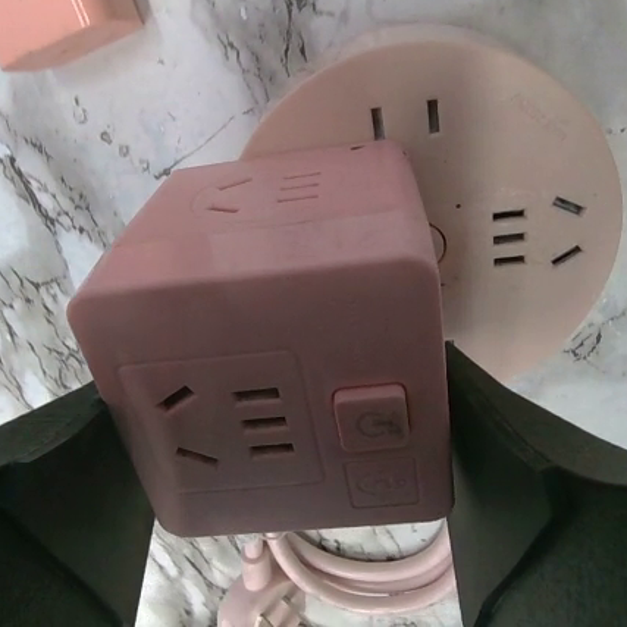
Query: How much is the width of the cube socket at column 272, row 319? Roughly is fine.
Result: Just about 0.06 m.
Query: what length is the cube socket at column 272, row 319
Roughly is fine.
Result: Best guess, 0.08 m.
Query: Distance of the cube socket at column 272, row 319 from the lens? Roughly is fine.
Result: Roughly 0.09 m from the viewpoint.
